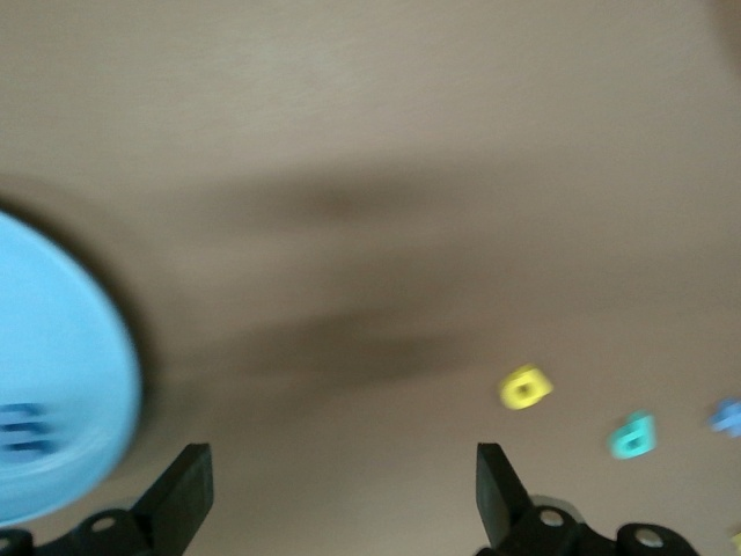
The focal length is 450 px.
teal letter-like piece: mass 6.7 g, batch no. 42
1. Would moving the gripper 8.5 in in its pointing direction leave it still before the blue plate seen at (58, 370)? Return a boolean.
False
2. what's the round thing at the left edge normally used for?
It looks like a plate, which is normally used for serving or holding food.
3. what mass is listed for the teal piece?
6.7 g
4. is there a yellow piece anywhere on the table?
Yes, there's a yellow piece on the surface.
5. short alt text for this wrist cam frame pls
Gripper above small colorful pieces and a blue dish
